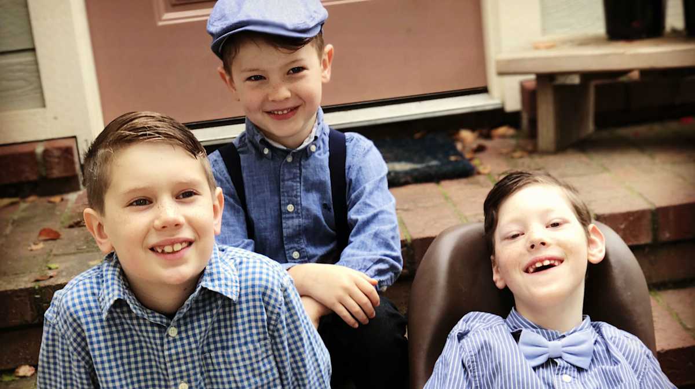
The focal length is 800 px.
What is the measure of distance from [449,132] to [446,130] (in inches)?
0.5

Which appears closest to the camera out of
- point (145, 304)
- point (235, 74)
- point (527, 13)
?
point (145, 304)

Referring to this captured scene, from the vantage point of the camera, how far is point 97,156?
179cm

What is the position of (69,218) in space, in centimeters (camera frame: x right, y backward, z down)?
(-101, -292, 9)

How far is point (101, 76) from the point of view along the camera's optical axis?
3.07 metres

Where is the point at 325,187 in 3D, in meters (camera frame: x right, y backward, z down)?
(-0.06, -2.27, -0.02)

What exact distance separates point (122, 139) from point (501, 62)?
1.85 m

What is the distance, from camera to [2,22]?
2969mm

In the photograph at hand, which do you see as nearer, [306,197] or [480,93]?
[306,197]

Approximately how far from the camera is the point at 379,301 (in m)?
2.08

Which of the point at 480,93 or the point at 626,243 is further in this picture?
the point at 480,93

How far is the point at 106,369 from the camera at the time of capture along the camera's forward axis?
1.78 m

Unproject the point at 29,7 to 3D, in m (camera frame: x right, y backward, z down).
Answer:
(-1.17, -2.95, -0.69)

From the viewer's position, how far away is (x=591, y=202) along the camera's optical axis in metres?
2.78

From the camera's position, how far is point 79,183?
3125 millimetres

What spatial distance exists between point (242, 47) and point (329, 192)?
0.47 m

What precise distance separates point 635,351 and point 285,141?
3.50 ft

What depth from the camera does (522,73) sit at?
10.4 ft

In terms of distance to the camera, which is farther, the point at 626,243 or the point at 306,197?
the point at 626,243

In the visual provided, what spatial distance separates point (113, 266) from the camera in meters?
1.82

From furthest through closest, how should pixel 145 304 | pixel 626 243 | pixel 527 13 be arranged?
pixel 527 13 > pixel 626 243 > pixel 145 304

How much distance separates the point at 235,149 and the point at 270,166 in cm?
12

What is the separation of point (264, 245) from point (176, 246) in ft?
1.84
